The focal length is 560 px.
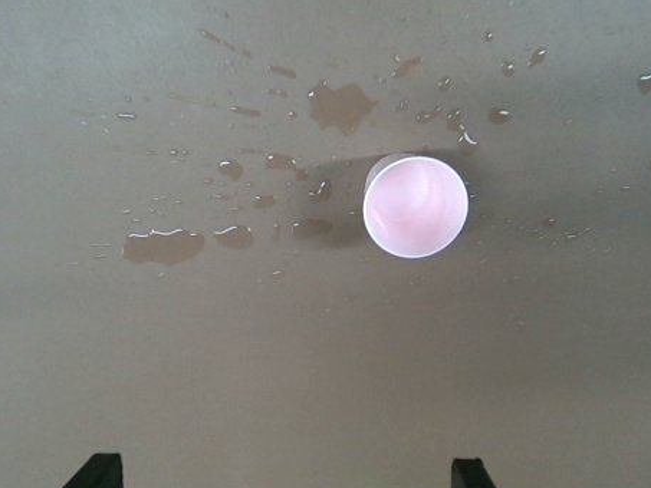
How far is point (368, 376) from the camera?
0.553 m

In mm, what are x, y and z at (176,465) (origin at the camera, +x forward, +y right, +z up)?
(581, -160, -238)

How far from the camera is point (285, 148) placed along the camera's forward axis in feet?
1.575

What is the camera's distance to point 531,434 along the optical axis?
0.580 m

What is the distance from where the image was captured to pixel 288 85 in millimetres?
464

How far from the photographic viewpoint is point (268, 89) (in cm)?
46.5

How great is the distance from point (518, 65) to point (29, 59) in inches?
15.55

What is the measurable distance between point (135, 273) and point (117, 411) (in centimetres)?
15.6

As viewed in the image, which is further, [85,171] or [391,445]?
[391,445]

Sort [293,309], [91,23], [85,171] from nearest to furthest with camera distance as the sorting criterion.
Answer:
[91,23]
[85,171]
[293,309]

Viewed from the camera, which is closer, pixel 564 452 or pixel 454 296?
pixel 454 296

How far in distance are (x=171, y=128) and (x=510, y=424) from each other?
445mm

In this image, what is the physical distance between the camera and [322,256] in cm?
51.2

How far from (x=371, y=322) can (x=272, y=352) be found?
0.101 m

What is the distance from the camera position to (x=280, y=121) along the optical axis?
0.473 m

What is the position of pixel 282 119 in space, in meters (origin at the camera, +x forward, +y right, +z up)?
(0.473, -0.036, 0.103)

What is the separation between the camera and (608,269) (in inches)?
20.62

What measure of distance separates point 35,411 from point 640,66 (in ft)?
2.121

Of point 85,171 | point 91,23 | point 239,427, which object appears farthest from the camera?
point 239,427

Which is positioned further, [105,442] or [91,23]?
[105,442]

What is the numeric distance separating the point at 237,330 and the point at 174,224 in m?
0.118

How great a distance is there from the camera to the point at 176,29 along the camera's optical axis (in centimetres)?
44.8

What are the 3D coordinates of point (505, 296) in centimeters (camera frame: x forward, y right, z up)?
(53.0, 17.1, -5.0)
